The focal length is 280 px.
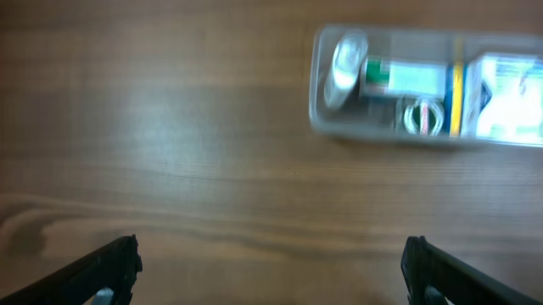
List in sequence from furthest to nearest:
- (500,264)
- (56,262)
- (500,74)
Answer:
(56,262), (500,264), (500,74)

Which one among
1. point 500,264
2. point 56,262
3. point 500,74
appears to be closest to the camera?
point 500,74

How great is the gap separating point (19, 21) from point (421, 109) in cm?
68.7

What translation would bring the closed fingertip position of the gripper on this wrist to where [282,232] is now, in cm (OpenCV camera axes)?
(1.7, 8.7, 32.3)

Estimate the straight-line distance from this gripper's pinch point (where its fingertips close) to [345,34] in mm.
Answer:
332

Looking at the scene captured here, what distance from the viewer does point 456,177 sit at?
411 millimetres

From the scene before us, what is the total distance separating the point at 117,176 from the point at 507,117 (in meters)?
0.565

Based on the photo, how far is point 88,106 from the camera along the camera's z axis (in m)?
0.458

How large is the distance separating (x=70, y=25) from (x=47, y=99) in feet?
0.444

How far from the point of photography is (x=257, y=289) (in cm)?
41.2

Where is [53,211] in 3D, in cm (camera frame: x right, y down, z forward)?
(-35.6, 9.5, 44.2)

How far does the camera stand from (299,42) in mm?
447

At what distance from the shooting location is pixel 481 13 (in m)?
0.434

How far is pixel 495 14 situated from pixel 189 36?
1.623ft

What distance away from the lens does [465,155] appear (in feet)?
1.355

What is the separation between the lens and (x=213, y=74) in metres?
0.450

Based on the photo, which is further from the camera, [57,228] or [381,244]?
[57,228]

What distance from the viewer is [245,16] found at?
1.502 ft

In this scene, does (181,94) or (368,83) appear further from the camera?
(181,94)

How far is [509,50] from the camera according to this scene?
0.423 meters

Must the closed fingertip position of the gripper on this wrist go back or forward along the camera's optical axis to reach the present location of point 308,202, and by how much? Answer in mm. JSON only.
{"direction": "forward", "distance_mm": 326}

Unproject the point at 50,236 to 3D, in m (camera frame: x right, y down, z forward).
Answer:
(-0.357, 0.135, 0.438)

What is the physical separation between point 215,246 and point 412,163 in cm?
32.6

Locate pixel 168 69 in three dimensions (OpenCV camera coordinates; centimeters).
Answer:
(-17.3, -13.8, 45.6)

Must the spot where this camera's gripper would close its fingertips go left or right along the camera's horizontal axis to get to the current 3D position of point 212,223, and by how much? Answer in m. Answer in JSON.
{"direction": "left", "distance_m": 0.092}

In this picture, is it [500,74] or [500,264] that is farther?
[500,264]

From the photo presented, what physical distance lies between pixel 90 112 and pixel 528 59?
2.109 ft
